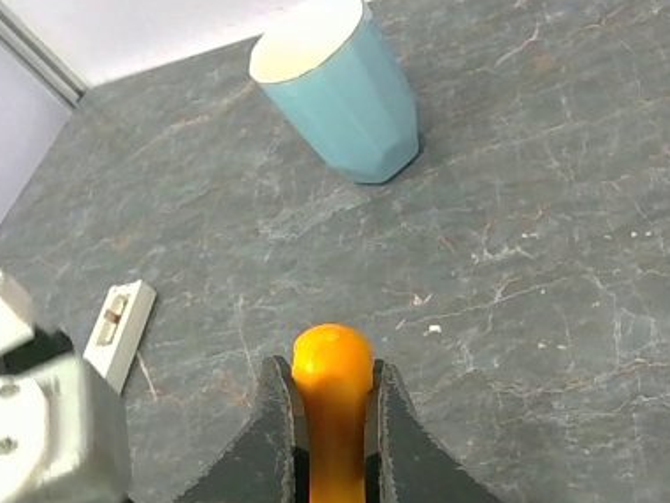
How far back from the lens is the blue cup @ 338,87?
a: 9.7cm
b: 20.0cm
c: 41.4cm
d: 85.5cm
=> c
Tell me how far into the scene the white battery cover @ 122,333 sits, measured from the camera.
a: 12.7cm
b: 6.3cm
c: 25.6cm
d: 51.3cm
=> d
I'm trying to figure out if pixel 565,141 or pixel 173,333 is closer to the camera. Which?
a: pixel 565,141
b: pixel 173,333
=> a
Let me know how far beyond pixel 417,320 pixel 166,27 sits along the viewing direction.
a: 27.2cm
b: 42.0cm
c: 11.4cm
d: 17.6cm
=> b
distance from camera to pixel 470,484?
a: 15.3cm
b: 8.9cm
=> b
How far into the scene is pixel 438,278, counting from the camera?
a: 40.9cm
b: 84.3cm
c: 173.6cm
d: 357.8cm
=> a
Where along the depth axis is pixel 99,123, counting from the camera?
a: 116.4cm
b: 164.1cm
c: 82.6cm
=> c
